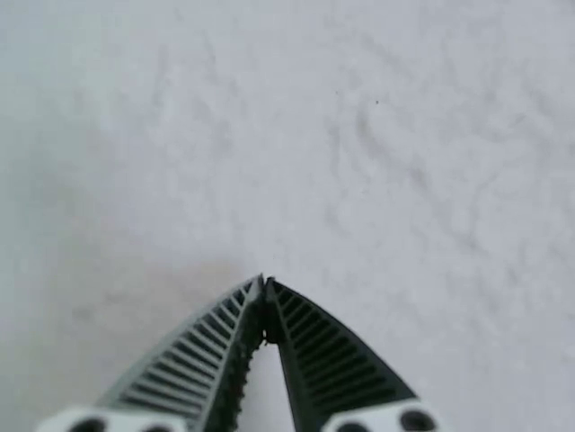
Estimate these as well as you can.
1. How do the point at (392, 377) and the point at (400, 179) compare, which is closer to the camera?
point at (392, 377)
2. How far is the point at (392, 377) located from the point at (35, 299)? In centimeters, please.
16
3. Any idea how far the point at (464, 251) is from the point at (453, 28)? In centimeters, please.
10
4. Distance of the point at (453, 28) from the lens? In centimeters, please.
18
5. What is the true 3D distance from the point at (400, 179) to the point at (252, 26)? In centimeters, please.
10
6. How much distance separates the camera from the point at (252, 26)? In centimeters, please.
20
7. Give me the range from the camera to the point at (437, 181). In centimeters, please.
18
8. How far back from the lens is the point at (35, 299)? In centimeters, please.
18
